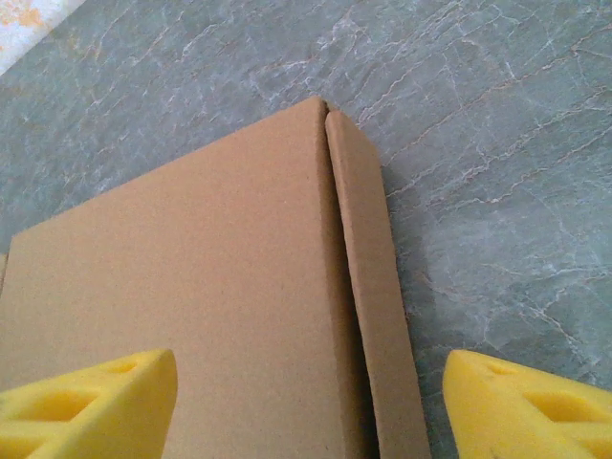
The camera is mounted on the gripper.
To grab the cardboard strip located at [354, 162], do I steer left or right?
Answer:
Right
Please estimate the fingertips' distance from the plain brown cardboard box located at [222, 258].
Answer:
83 millimeters
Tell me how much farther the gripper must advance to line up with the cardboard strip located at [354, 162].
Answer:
81 millimeters
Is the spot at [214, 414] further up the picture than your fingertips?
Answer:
No
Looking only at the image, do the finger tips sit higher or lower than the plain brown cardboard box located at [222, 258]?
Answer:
Lower
